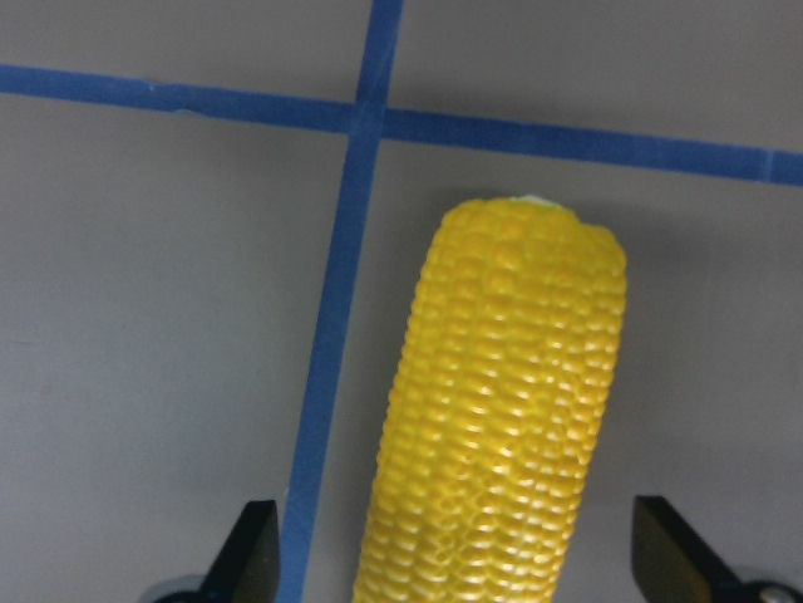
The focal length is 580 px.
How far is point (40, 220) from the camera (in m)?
0.193
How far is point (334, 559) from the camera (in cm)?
17.4
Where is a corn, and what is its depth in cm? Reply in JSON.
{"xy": [506, 373], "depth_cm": 12.7}
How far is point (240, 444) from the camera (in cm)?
18.0
